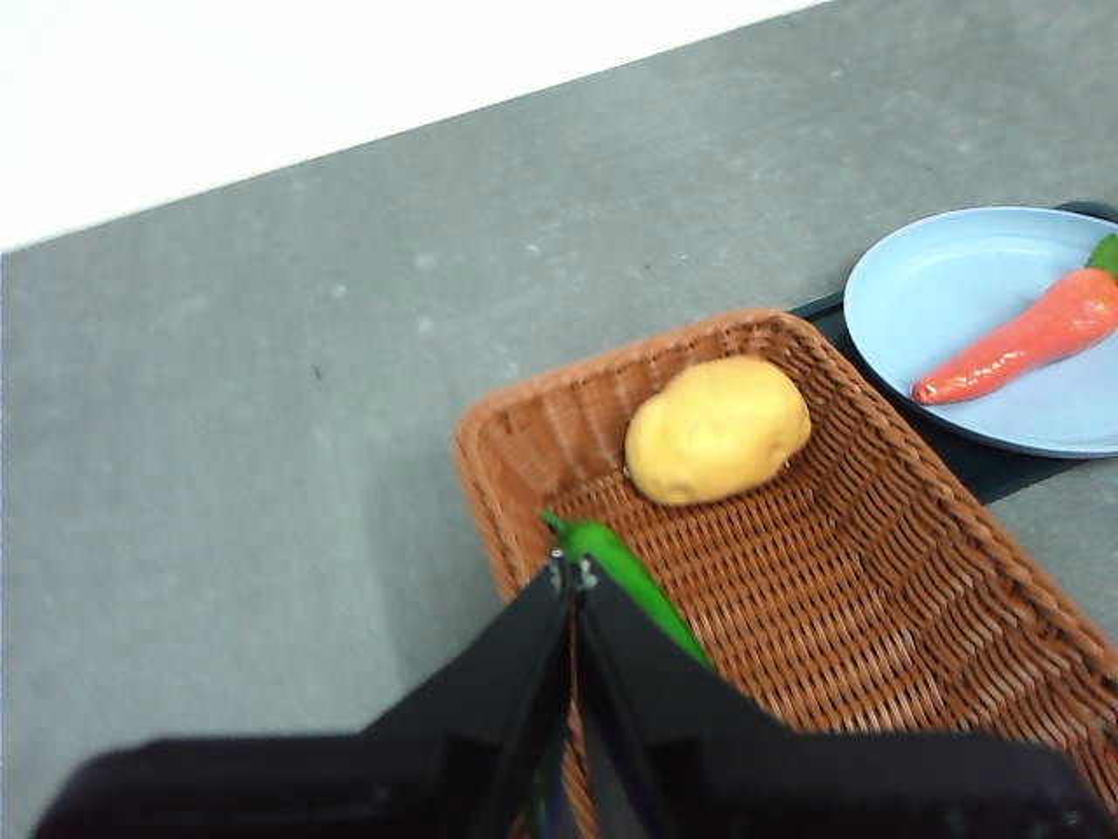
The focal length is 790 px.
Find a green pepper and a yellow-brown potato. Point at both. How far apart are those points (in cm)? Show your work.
Green pepper: at (584, 537), depth ~ 36.3 cm
Yellow-brown potato: at (727, 420), depth ~ 36.6 cm
Gap in the image plane ~ 8.5 cm
Depth gap = 36.6 - 36.3 = 0.3 cm
Total distance = sqrt(gap in the image plane**2 + depth gap**2) = sqrt(8.5**2 + 0.3**2) = 8.5 cm
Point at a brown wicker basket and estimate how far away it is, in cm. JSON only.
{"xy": [856, 593], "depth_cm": 36.3}
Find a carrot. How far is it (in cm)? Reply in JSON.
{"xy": [1073, 315], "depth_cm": 43.7}
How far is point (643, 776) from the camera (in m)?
0.076
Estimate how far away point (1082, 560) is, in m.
0.375
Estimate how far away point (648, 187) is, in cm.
62.5
